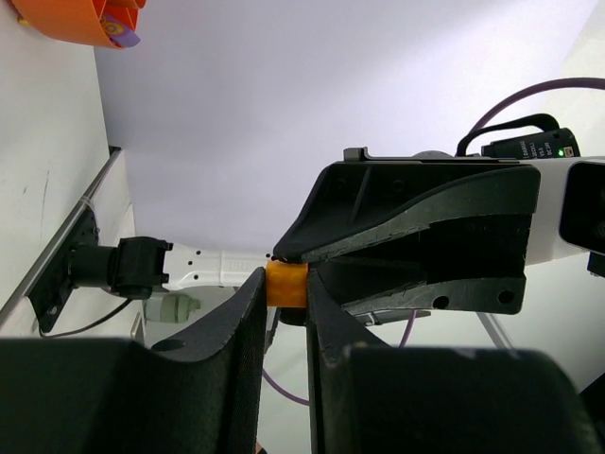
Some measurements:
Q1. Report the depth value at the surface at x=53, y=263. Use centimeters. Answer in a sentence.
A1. Relative to the camera, the surface at x=53, y=263 sits at a depth of 48.8 cm.

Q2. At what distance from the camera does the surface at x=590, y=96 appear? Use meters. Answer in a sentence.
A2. The camera is separated from the surface at x=590, y=96 by 0.748 m.

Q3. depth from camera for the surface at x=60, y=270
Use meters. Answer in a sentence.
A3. From the lens, the surface at x=60, y=270 is about 0.505 m away.

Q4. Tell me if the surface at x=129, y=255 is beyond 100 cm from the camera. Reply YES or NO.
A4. NO

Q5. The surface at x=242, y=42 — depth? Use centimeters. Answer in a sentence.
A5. From where the picture was taken, the surface at x=242, y=42 is about 63.5 cm away.

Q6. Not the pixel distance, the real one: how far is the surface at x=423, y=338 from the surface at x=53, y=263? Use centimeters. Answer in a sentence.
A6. The actual distance between the surface at x=423, y=338 and the surface at x=53, y=263 is close to 98.8 cm.

